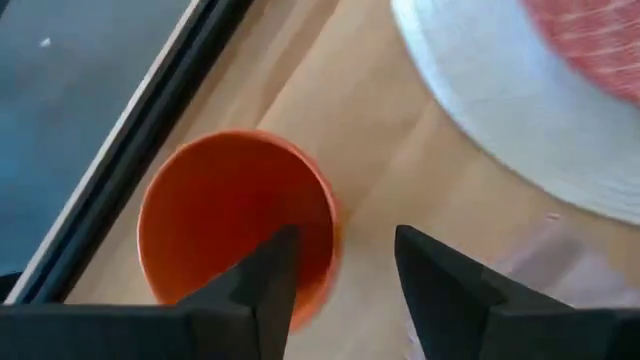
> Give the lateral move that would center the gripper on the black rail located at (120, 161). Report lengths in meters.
left by 0.168 m
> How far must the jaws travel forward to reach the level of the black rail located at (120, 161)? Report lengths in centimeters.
around 14.4 cm
